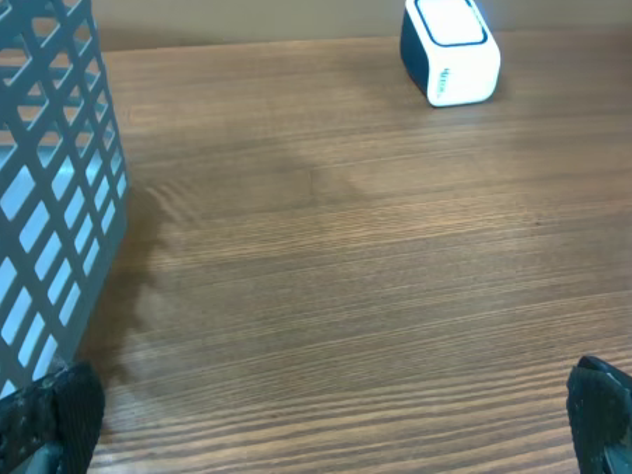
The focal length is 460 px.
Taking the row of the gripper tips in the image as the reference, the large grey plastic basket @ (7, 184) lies above it.
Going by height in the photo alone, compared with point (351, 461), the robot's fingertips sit higher.
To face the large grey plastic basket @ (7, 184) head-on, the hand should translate 14.2 cm left and 0.2 cm up.
